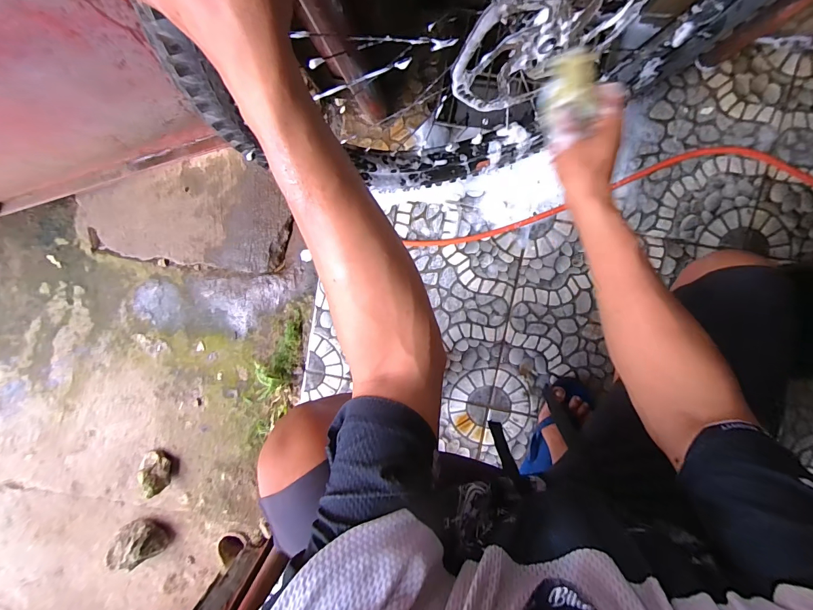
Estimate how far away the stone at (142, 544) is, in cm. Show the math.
Edges: (105, 564), (167, 527)
True size ~ 16.9 cm
Size in the image = sqrt((167 - 105)**2 + (564 - 527)**2) = 72 px
Focal length ~ 380 px
Distance = focal length * true size / size in the image = 380 * 16.9 / 72 = 89.2 cm
